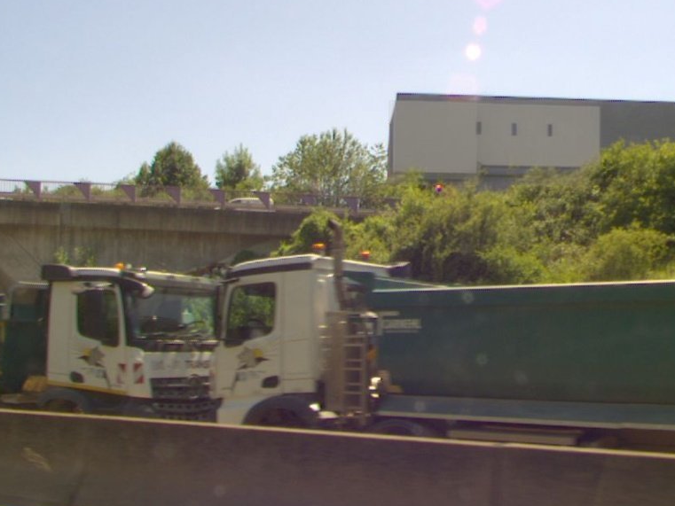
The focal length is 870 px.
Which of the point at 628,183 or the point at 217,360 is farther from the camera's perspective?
the point at 628,183

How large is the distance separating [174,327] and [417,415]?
20.6ft

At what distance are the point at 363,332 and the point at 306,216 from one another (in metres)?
34.1

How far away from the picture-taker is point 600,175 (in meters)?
40.3

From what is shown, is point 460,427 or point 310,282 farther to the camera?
point 310,282

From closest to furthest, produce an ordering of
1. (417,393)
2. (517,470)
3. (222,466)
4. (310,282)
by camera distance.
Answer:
(517,470) < (222,466) < (417,393) < (310,282)

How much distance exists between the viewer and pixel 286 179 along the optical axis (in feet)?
198

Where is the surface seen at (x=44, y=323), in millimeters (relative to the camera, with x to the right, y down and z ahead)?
(-4748, 1133, 14443)

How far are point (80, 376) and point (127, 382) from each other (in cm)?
87

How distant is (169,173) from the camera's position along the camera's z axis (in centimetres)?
6470

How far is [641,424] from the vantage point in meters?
8.54

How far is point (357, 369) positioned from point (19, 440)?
412 centimetres

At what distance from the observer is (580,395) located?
917 cm

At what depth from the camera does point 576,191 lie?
40219 mm

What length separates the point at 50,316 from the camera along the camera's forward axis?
538 inches

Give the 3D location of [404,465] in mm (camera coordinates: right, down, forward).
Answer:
(466, 1424, 5963)

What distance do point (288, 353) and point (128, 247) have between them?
36.0 meters

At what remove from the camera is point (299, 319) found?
1129 cm

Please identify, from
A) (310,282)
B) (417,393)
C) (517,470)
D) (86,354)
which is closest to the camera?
(517,470)

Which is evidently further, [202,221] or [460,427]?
[202,221]

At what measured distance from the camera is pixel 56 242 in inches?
1803

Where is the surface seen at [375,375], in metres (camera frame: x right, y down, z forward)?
(0.51, 1.57, 11.48)

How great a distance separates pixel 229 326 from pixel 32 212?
35.6 metres
